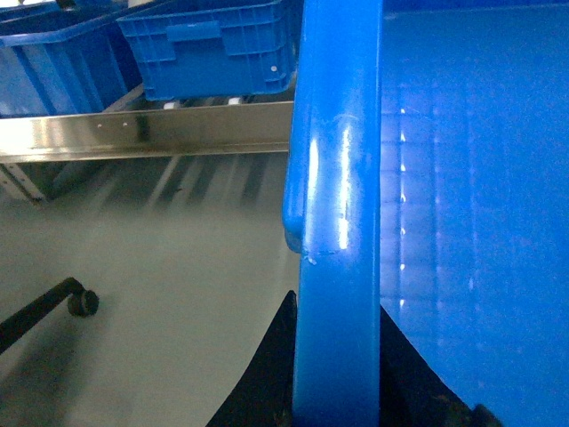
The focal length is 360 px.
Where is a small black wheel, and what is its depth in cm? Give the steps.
Pixel: (84, 304)
Edges: (83, 292), (83, 317)
Size in the image = 317 - 292 = 25 px
Physical size ≈ 6.8 cm
Distance from the camera = focal length * physical size / size in the image = 360 * 6.8 / 25 = 97.9 cm
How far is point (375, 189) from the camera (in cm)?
7.4
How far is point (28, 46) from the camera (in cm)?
69.7
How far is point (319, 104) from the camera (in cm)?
7.9
